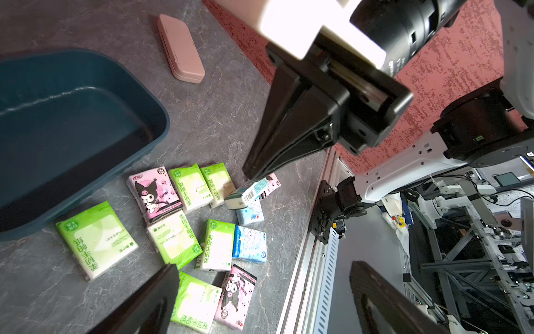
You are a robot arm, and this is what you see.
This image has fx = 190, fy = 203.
Input: How far apart, point to point, are the pink cartoon packet near 151,187 and the green packet near 97,237?
Output: about 83mm
Input: I'd like the distance from the camera to the green packet near 97,237.
Output: about 228mm
Input: Measure the green packet near 97,237 for me, longest side.
Output: about 72mm
Input: What's the end-to-end length of the pink case near 182,54?
Output: about 169mm
Input: Say which is more distant from the camera: the pink case near 182,54 or the pink cartoon packet near 151,187.
Output: the pink case
